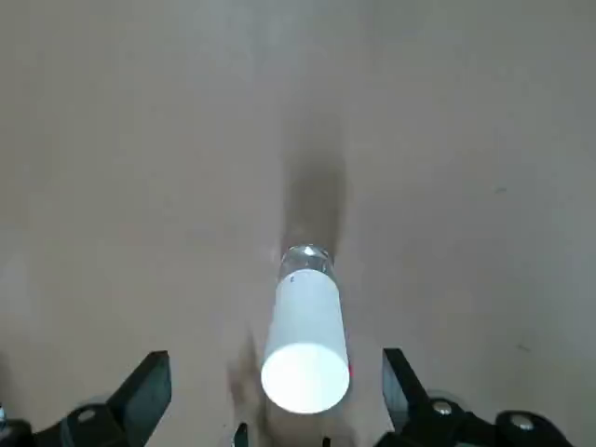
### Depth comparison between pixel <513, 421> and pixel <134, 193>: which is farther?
pixel <134, 193>

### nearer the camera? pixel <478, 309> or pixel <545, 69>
pixel <545, 69>

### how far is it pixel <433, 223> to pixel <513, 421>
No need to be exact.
around 320 mm

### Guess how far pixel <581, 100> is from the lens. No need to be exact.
around 349 mm

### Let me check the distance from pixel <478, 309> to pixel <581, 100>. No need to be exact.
around 243 mm

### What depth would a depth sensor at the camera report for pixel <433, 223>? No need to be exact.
around 392 mm

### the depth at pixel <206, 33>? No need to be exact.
around 338 mm

